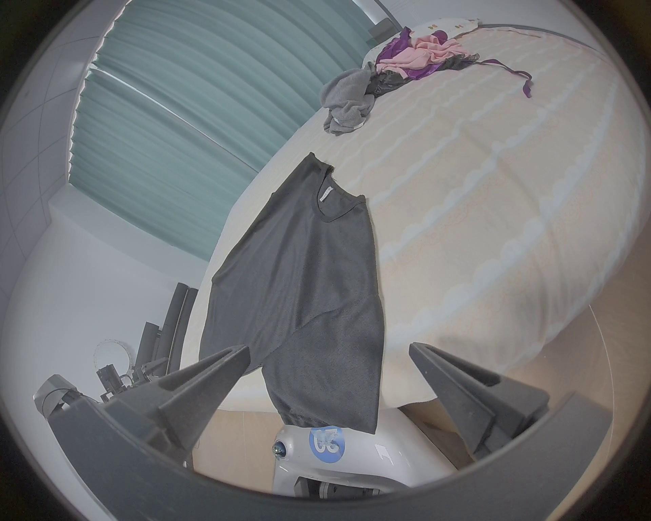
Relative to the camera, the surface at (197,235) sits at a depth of 80.9 inches.
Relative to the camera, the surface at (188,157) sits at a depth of 51.1 inches.
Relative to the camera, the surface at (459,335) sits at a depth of 3.9 inches.
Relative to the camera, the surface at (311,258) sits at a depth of 9.6 inches.
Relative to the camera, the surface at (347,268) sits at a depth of 7.7 inches.
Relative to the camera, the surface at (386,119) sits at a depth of 11.6 inches.
